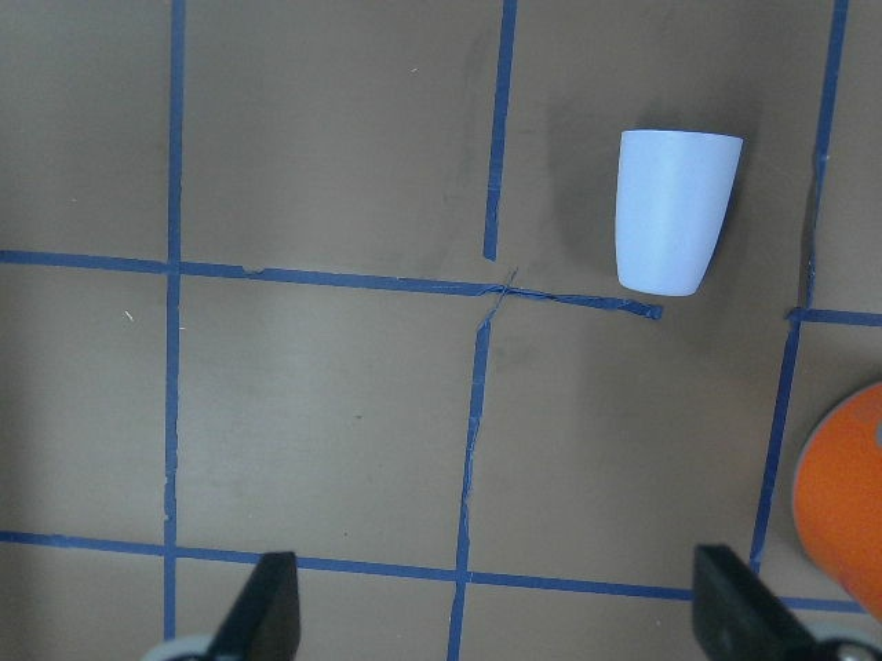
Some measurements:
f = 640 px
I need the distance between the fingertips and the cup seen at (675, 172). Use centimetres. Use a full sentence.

The separation between the fingertips and the cup seen at (675, 172) measures 32.8 cm.

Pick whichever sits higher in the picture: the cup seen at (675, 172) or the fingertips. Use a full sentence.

The cup seen at (675, 172) is higher in the picture.

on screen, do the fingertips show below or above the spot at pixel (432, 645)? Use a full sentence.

In the photo, the fingertips are above the spot at pixel (432, 645).

